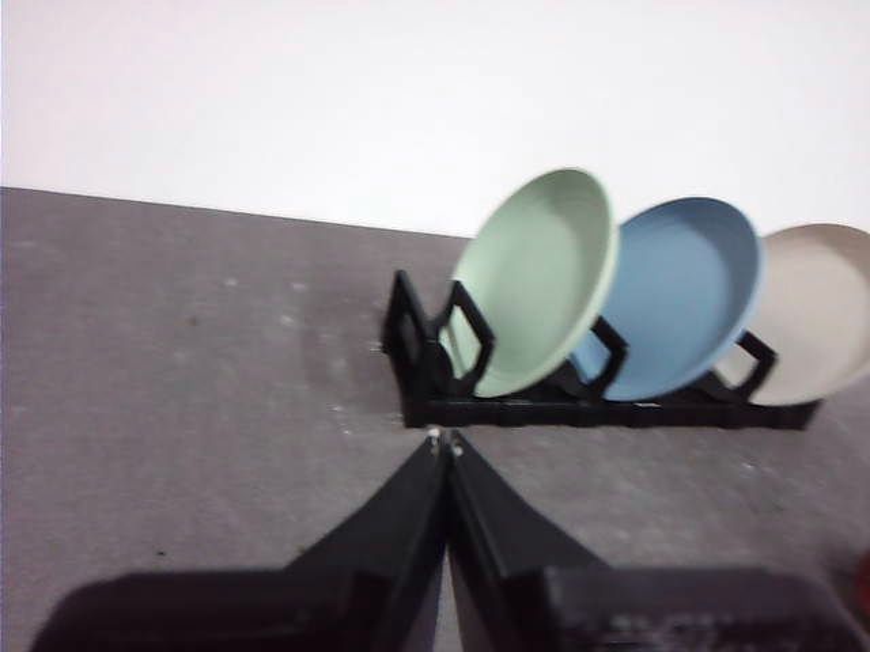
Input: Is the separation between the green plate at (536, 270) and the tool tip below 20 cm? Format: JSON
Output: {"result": false}
